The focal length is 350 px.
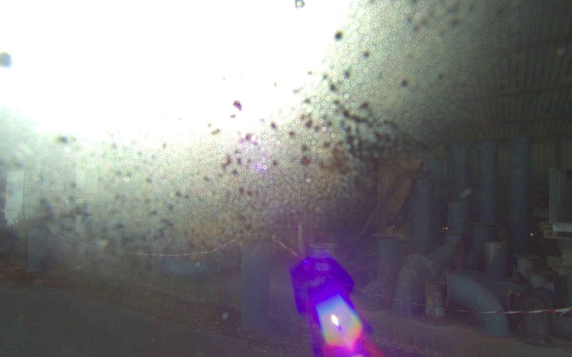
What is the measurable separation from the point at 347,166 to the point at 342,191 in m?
1.35

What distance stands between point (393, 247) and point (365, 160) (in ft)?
47.5

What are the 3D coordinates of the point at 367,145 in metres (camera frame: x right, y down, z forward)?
(4.14, -1.63, 17.95)

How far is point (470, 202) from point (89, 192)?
10589 mm

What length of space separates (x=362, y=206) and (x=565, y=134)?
8554mm

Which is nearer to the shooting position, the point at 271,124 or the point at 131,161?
the point at 131,161

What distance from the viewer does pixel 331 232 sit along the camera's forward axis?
958 centimetres

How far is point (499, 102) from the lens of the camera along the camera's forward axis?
11.7 meters

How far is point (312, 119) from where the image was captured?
1424 centimetres

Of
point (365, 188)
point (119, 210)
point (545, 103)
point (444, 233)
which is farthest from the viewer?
point (365, 188)

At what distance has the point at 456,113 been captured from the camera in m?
12.9

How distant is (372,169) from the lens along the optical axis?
1868 centimetres

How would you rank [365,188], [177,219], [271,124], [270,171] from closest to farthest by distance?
[177,219], [271,124], [365,188], [270,171]

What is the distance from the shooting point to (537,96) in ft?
36.3

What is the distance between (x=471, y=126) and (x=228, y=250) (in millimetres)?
11161

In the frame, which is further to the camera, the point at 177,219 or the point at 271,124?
the point at 271,124

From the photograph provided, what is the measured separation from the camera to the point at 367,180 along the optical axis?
1881 centimetres

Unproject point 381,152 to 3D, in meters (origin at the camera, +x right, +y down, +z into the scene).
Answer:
(4.99, -1.34, 18.45)

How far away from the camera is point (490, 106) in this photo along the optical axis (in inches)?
474

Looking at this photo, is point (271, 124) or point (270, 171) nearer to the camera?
point (271, 124)

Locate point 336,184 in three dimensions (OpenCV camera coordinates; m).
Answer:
(2.83, 0.34, 19.75)

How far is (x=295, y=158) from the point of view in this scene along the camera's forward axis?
21.2 metres

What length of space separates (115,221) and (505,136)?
15416mm
